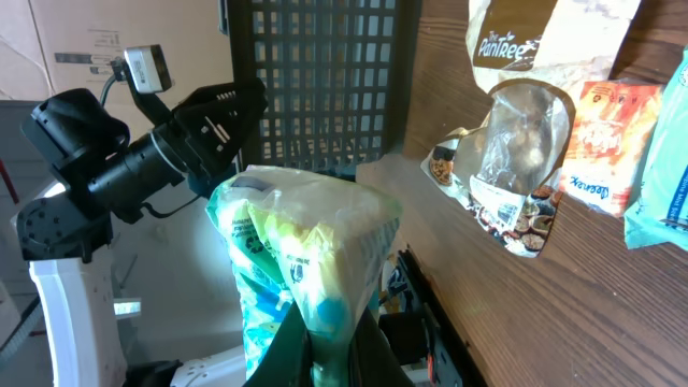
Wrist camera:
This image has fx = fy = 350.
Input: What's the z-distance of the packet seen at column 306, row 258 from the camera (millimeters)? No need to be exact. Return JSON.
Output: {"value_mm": 75}
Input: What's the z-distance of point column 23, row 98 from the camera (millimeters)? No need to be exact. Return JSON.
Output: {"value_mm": 741}
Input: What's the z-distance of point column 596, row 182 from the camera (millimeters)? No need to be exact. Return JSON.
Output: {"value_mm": 215}
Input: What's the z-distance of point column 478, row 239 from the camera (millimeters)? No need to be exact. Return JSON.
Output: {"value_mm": 394}
